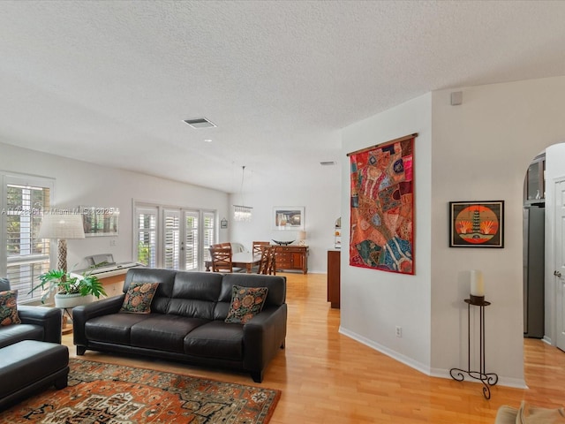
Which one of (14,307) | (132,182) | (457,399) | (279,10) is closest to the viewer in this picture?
(279,10)

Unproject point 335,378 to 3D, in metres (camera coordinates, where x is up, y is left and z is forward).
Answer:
(-1.59, -0.51, 2.81)

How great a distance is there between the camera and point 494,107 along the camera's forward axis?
276 centimetres

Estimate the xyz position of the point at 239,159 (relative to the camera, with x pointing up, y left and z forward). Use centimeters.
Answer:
(99, 81, 554)

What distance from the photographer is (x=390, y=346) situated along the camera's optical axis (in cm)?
328

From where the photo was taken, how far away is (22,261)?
13.6 ft

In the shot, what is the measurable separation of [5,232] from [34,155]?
46.2 inches

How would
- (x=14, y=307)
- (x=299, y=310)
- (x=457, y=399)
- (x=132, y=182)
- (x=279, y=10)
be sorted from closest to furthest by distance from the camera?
(x=279, y=10)
(x=457, y=399)
(x=14, y=307)
(x=299, y=310)
(x=132, y=182)

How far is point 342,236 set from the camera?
399 cm

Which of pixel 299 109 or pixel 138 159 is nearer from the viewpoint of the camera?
pixel 299 109

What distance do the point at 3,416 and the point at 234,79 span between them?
10.6 feet

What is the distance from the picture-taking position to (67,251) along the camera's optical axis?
4.66 meters

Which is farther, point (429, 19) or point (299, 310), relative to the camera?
point (299, 310)

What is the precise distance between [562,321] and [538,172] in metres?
1.89

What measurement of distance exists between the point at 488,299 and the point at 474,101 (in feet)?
6.17

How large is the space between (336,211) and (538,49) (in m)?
6.58

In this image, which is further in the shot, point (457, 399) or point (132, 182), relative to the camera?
point (132, 182)

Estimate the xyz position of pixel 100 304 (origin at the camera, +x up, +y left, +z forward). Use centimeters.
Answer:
(-108, 214, 345)

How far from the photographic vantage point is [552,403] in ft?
7.98

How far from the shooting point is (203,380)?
2744mm

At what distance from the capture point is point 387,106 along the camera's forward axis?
127 inches

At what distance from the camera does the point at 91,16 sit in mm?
1745

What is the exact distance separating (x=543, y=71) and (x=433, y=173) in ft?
3.89
